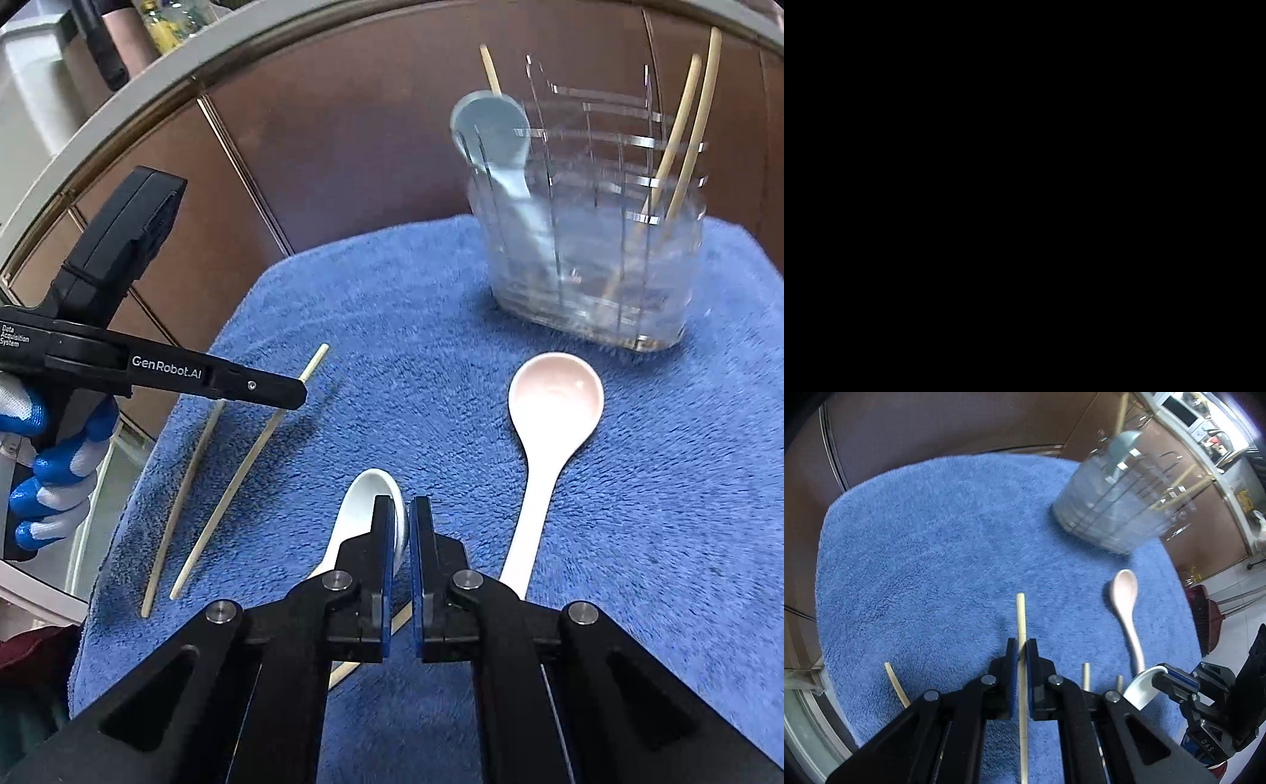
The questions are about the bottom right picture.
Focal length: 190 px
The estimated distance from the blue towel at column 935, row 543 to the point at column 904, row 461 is 182 mm.
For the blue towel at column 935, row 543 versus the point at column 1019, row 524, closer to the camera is the blue towel at column 935, row 543.
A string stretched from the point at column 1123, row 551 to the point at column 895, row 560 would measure 275 mm.
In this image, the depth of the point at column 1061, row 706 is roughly 67 mm.
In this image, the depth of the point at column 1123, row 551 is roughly 227 mm.
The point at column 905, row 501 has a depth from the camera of 157 mm.
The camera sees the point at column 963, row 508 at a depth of 177 mm.
